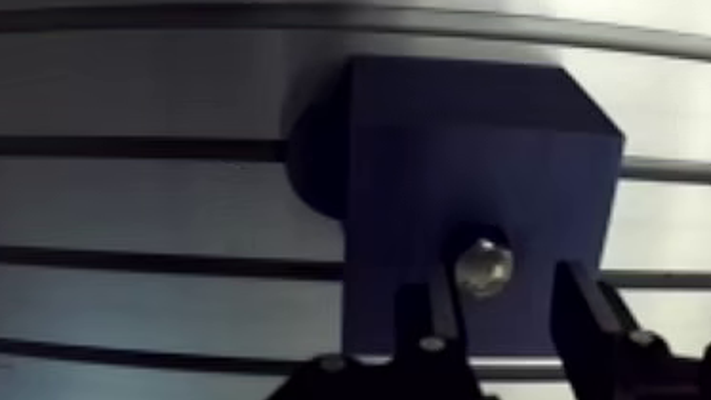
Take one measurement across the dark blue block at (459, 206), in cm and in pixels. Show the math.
True size: about 7.2 cm
Opposite edges: (347, 205), (609, 209)
Size in the image = sqrt((609 - 347)^2 + (209 - 205)^2) = 262 px
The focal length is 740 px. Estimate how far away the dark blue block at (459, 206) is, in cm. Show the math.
Depth = focal length * true size / size in the image = 740 * 7.2 / 262 = 20.3 cm
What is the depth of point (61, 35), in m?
0.24
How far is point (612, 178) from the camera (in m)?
0.19
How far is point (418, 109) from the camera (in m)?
0.20
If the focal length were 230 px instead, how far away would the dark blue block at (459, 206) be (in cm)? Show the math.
Depth = focal length * true size / size in the image = 230 * 7.2 / 262 = 6.3 cm
